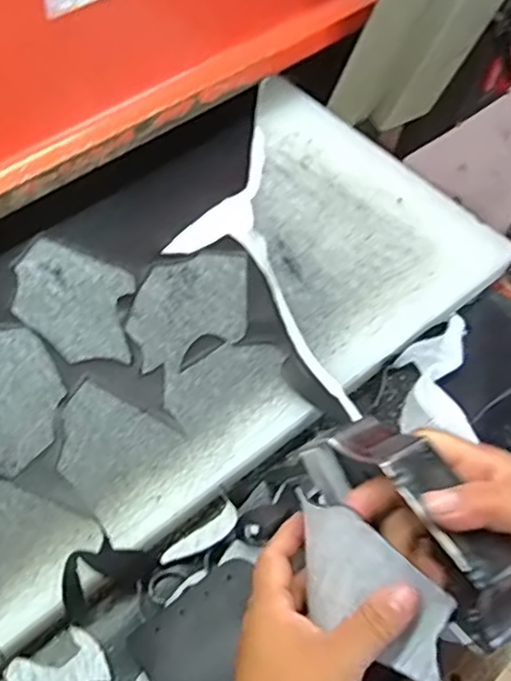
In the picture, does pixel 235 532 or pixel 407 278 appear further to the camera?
pixel 407 278

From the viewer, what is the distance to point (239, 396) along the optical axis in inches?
20.77

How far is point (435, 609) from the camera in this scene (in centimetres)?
34.2

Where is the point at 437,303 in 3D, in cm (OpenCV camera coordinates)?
(16.1, -3.0, 62.3)

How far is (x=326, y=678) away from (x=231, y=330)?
31.3 cm

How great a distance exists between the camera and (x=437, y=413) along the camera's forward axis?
1.772 feet

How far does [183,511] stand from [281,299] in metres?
0.208

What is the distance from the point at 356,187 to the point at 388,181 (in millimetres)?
34

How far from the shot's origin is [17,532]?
43.3cm

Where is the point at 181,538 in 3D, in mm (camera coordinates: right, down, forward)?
(-57, 153, 487)

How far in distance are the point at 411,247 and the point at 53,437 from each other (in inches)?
14.89

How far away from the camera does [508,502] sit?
12.64 inches

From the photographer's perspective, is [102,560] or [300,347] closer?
[102,560]

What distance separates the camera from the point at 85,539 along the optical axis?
43.6 cm

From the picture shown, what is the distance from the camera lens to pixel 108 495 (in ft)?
1.505

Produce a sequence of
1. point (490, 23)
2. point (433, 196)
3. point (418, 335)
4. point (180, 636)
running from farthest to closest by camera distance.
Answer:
point (490, 23)
point (433, 196)
point (418, 335)
point (180, 636)

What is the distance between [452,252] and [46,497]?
0.435m

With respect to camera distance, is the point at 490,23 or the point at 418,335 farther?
the point at 490,23

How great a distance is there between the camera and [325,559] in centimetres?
35.7

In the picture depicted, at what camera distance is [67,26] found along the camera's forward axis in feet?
1.734

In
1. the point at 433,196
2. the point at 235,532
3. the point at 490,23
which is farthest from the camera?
the point at 490,23

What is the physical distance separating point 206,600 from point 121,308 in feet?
0.844

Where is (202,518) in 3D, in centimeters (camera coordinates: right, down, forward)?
(-4.2, 14.1, 49.8)
